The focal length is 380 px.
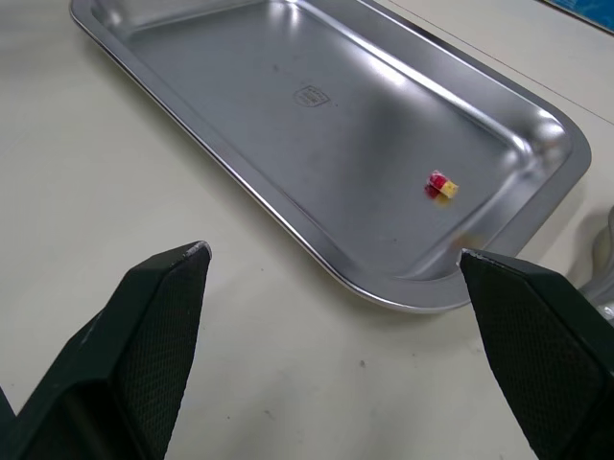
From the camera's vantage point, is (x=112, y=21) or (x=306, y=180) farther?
(x=112, y=21)

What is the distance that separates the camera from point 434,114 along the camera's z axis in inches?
10.78

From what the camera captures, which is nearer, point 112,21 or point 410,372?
point 410,372

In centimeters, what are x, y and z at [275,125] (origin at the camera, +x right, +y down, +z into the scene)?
(-1.9, -7.0, 24.0)

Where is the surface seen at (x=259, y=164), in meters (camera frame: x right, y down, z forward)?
(-0.026, -0.040, 0.215)

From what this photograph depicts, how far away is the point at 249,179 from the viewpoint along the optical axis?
179 mm

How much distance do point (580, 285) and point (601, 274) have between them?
0.035 feet

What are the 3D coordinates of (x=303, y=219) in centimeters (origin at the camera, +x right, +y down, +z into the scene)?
(-0.1, -0.6, 16.8)

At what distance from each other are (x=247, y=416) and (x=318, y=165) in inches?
5.59

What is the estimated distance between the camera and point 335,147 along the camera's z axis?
236mm

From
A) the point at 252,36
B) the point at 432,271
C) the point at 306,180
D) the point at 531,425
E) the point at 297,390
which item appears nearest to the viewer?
the point at 531,425

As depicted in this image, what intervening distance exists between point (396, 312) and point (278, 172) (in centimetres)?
10.2

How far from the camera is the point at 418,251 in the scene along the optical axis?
0.197 meters

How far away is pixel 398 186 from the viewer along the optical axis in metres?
0.224

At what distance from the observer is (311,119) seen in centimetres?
24.9

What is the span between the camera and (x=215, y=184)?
203mm

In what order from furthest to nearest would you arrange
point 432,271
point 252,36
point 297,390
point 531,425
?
point 252,36 > point 432,271 > point 297,390 > point 531,425

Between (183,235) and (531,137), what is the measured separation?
243 mm

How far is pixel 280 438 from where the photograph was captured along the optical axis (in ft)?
0.446

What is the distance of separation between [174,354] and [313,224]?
0.102 metres

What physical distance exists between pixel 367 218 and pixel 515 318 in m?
0.132

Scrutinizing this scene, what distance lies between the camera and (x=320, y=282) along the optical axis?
177 millimetres

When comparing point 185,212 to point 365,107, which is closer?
point 185,212
